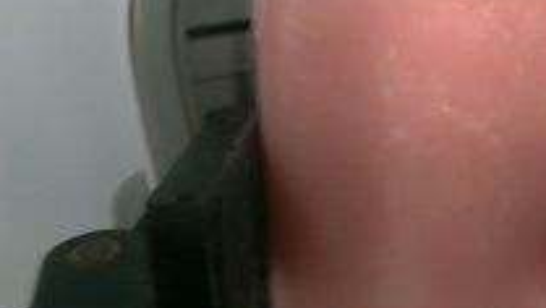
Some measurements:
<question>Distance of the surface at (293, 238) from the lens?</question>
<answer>87 mm</answer>
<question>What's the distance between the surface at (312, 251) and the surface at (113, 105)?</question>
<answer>92 mm</answer>
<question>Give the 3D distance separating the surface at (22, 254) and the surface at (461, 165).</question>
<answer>128 mm</answer>
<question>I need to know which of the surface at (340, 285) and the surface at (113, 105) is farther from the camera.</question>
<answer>The surface at (113, 105)</answer>
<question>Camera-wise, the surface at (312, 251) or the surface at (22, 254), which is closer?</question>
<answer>The surface at (312, 251)</answer>
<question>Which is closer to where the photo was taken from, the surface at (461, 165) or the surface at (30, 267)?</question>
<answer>The surface at (461, 165)</answer>
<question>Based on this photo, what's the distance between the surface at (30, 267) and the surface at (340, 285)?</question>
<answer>109 mm</answer>
